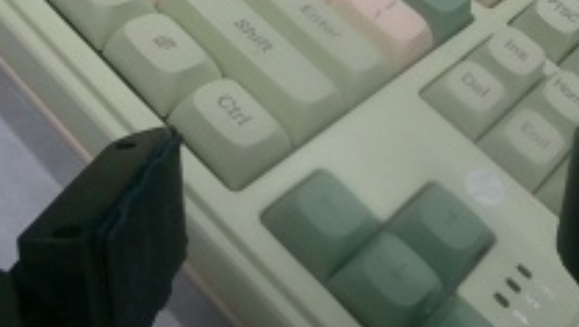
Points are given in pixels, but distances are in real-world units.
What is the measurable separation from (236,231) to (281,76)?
0.038m

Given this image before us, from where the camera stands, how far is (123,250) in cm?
7.3

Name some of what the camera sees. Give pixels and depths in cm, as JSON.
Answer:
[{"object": "arrow keys", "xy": [392, 275], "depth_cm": 11.7}]

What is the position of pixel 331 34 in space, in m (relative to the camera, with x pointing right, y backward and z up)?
(0.011, -0.151, 0.032)

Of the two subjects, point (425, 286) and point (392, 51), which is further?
point (392, 51)

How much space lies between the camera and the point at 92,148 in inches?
5.44

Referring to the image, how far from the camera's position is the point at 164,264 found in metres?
0.088

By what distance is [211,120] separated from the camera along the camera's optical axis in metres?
0.129

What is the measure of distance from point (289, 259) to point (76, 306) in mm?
58

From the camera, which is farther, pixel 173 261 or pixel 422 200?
pixel 422 200

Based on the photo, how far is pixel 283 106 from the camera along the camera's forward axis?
0.448ft

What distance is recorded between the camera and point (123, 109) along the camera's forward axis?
0.435ft

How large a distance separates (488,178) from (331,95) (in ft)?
0.143

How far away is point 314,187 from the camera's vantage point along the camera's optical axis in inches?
5.01

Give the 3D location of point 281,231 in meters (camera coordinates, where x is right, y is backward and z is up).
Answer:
(-0.001, -0.124, -0.014)

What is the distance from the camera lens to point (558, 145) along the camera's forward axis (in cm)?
14.7

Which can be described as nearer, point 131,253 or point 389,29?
point 131,253

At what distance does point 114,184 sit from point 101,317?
17mm
